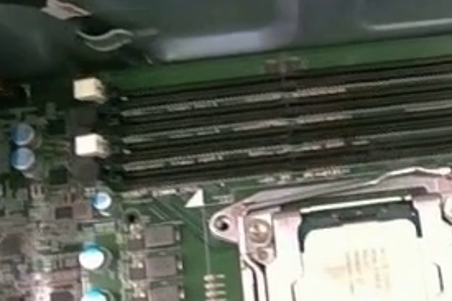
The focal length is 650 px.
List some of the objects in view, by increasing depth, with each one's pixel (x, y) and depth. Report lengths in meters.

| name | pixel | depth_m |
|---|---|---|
| cylindrical capacitor | [91, 259] | 0.222 |
| cylindrical capacitor | [22, 158] | 0.229 |
| cylindrical capacitor | [23, 134] | 0.231 |

